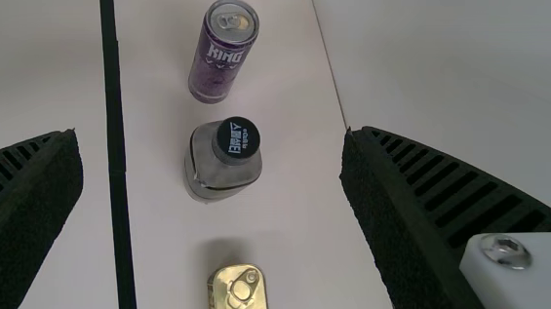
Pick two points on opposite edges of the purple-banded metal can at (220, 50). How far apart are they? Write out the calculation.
Actual span ≈ 5.2 cm
Edge pixels: (198, 45), (245, 57)
Span in the image = √((245 − 198)² + (57 − 45)²) = 49 px
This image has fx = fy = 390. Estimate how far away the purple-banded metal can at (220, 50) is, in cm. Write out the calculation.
Depth = focal length × actual span ÷ span in the image = 390 × 5.2 ÷ 49 = 41.4 cm
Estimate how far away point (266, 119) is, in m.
0.521
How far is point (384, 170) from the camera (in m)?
0.087
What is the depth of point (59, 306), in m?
0.390
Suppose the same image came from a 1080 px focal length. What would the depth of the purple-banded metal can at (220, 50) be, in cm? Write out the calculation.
Depth = focal length × actual span ÷ span in the image = 1080 × 5.2 ÷ 49 = 114.6 cm
